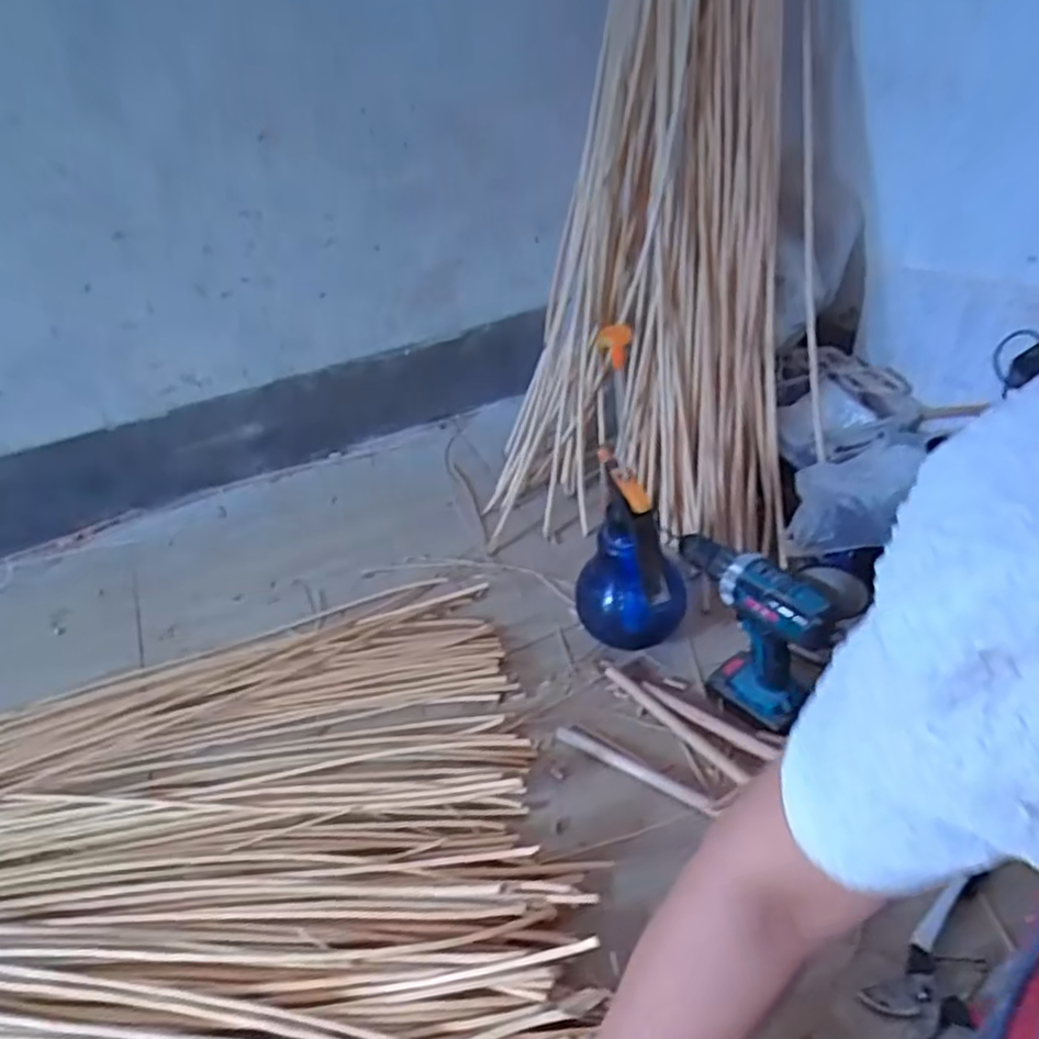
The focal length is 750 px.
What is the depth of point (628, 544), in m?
0.880
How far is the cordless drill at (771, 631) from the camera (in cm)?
88.0
